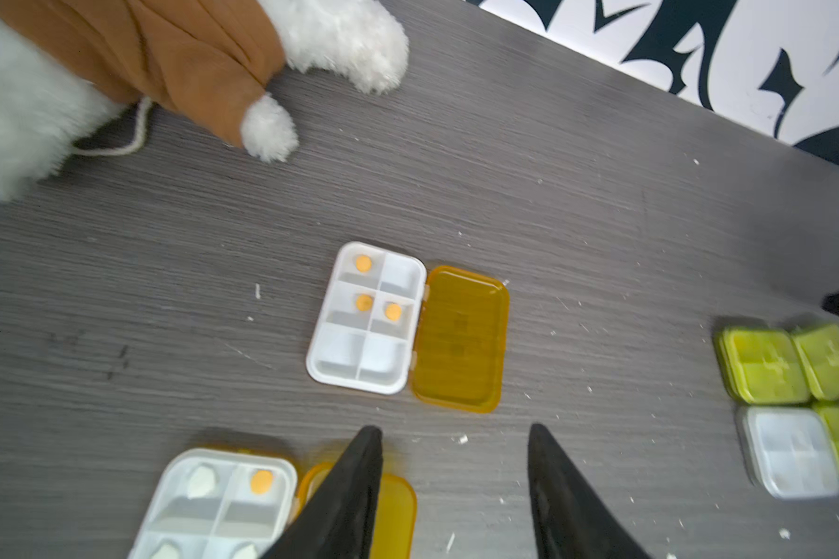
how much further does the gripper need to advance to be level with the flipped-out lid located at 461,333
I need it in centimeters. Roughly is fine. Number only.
14

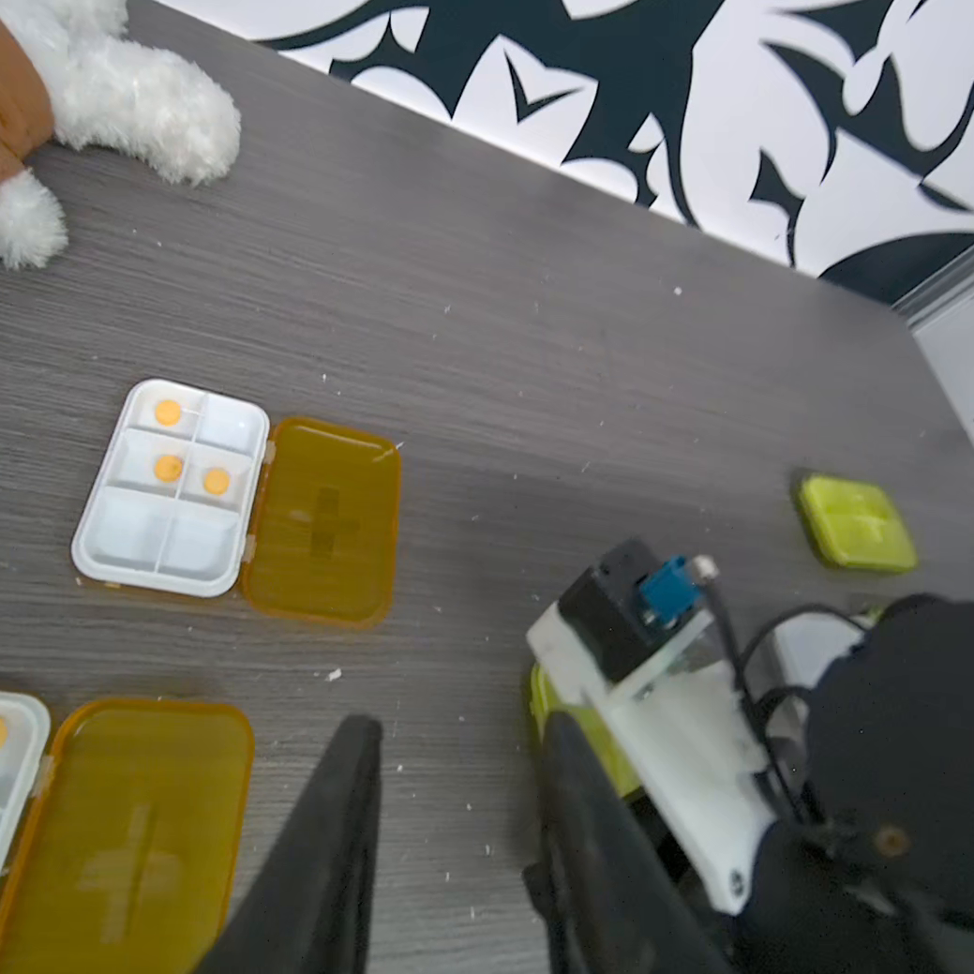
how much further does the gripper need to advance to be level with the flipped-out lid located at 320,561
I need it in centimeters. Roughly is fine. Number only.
18

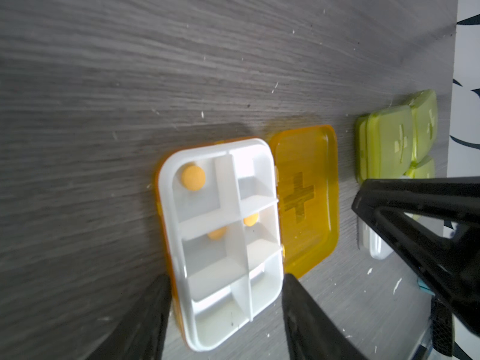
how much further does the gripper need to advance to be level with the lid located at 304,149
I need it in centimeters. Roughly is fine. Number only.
7

